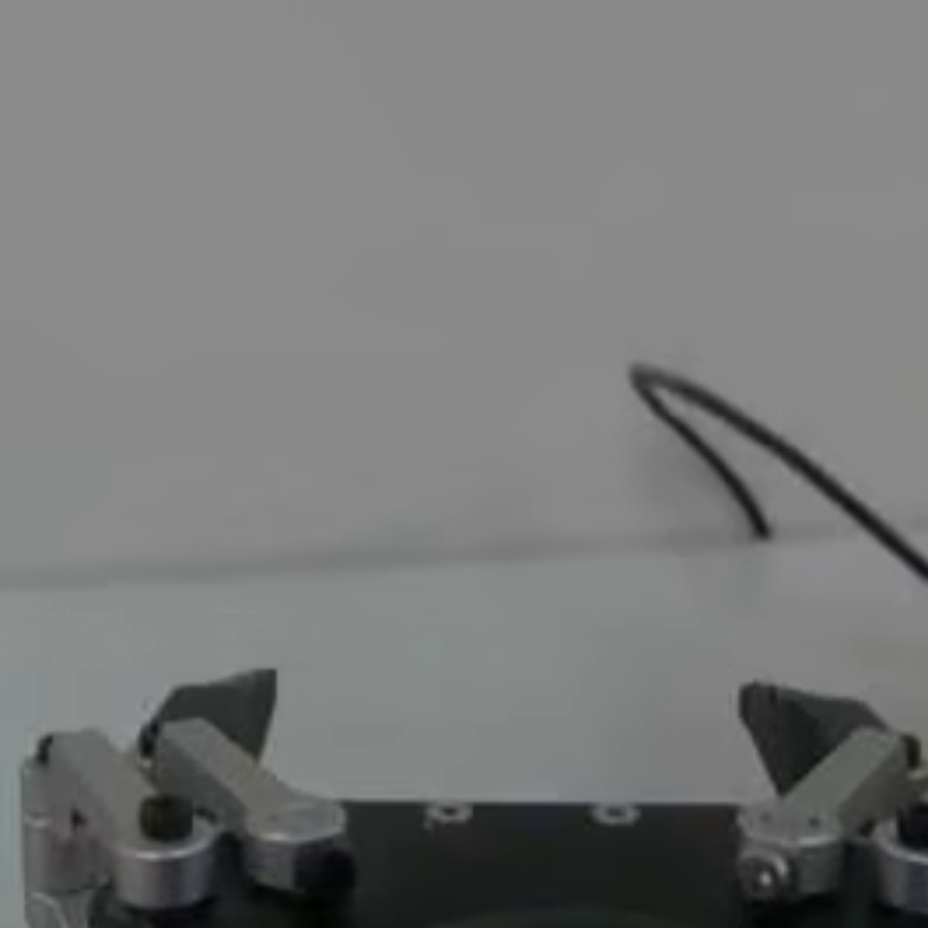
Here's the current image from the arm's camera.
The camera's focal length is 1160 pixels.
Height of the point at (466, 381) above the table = 9.6 cm.
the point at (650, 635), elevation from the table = 0.0 cm.
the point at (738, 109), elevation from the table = 21.9 cm.
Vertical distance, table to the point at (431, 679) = 0.0 cm.
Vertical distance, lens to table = 29.5 cm.
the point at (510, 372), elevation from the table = 9.9 cm.
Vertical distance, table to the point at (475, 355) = 10.9 cm.
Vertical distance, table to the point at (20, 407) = 9.5 cm.
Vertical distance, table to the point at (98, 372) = 10.9 cm.
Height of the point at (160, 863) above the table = 20.5 cm.
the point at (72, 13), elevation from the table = 26.4 cm.
